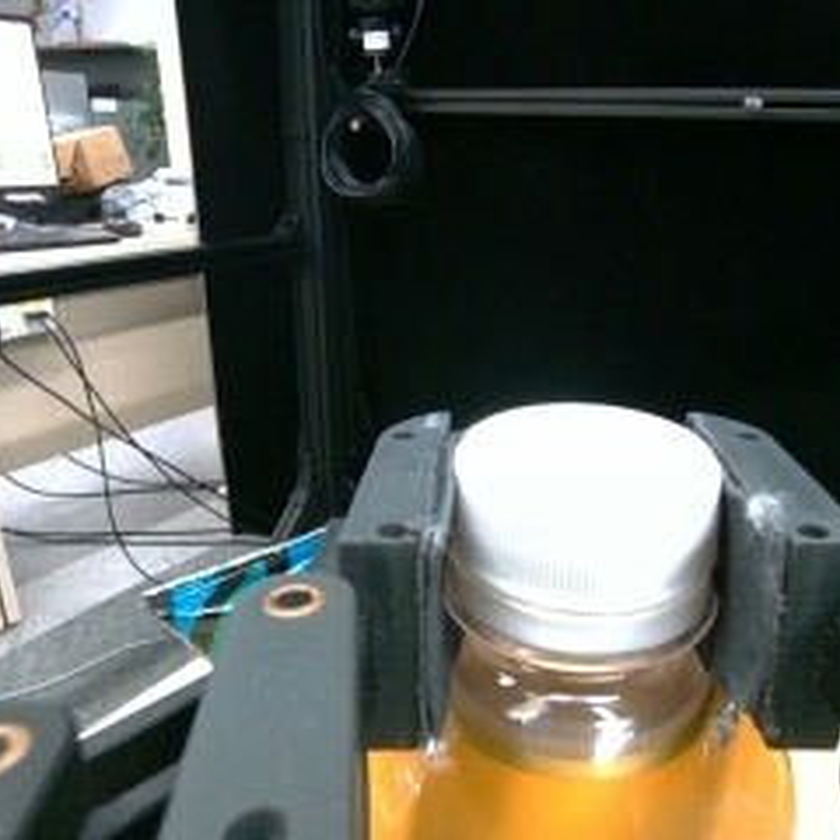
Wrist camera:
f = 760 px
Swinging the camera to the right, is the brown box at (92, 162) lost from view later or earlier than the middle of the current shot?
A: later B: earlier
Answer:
B
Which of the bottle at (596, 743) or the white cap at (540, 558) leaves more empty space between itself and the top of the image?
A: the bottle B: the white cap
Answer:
A
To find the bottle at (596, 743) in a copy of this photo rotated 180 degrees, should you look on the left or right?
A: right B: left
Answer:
B
